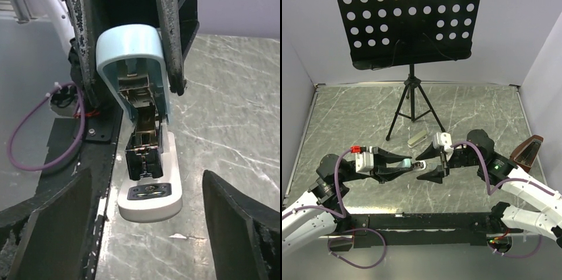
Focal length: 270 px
[request] Is it pixel (x=158, y=86) or pixel (x=15, y=256) that's farther from the camera?
[reply] pixel (x=158, y=86)
[request] Please tell me the depth of the stapler at pixel (x=136, y=72) as seen from the camera. Report lengths in inches.
[reply] roughly 4.3 inches
[request] what is distance between the stapler at pixel (x=136, y=72) and pixel (x=15, y=256)
Report lengths in inches.
[reply] roughly 3.0 inches
[request] Need the farther of pixel (x=243, y=7) and pixel (x=100, y=247) from the camera.
[reply] pixel (x=243, y=7)
[request] Could you estimate how far pixel (x=218, y=21) is from the camera (inches)?
[reply] roughly 26.5 inches
[request] Work out how far pixel (x=119, y=222) is from the camera's viewpoint. Report lengths in inches.
[reply] roughly 16.2 inches
